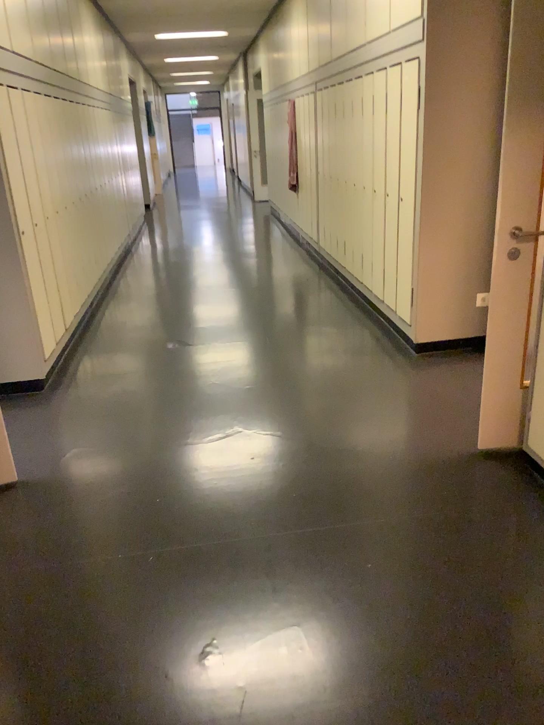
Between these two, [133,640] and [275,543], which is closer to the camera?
[133,640]

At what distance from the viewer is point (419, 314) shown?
386 centimetres

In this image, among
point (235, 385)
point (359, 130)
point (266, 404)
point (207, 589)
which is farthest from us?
point (359, 130)

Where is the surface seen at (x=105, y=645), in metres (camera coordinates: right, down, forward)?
(-0.51, 0.90, 1.85)

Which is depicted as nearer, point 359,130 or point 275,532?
point 275,532

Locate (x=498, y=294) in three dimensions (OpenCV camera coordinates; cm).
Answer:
(92, -24, 244)

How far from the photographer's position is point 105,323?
4.97m

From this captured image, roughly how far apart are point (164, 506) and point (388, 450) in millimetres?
1068

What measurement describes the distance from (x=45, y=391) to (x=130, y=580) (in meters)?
1.96

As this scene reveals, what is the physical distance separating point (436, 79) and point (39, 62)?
110 inches

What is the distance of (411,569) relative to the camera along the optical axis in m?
2.08

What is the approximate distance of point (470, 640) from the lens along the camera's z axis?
1.79 m

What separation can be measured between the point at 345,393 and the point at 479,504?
120cm

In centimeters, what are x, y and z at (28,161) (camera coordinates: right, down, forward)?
(-145, -116, 359)

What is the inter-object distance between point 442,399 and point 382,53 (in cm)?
239

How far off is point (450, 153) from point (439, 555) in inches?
94.6

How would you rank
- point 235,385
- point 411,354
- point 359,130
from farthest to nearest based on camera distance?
point 359,130 > point 411,354 > point 235,385

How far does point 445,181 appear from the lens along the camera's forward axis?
359cm

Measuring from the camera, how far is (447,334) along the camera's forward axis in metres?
3.91

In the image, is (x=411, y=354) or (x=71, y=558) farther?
(x=411, y=354)

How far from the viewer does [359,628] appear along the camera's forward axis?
6.07 feet

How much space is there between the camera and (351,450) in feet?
9.40

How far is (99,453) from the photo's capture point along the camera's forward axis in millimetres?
2984
